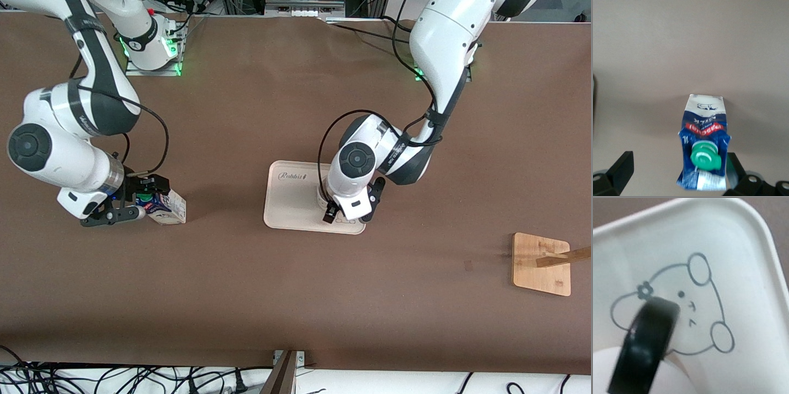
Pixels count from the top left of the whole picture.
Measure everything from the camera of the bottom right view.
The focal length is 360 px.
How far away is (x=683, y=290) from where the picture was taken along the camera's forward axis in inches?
8.12

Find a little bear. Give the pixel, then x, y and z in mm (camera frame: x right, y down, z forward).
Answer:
(688,310), at (-1, 8, 208)

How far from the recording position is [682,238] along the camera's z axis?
20.2 centimetres

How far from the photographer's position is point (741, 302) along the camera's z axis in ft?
0.675

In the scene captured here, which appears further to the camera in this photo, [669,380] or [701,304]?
[701,304]

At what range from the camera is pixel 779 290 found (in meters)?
0.202

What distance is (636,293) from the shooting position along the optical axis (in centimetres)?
20.8

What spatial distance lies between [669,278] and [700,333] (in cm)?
3.7

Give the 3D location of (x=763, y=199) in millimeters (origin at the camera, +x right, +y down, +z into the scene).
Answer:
(40, -53, 199)

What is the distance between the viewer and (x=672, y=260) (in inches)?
8.03

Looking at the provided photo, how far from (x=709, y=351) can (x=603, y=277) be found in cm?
7.5

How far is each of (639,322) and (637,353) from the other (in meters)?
0.012

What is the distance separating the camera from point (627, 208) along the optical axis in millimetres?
203

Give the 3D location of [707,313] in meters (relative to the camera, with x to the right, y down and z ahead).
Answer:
(0.010, 0.011, 0.208)

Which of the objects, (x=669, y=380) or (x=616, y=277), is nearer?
(x=669, y=380)

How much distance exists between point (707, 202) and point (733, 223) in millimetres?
18

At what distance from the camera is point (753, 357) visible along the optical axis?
0.210 meters
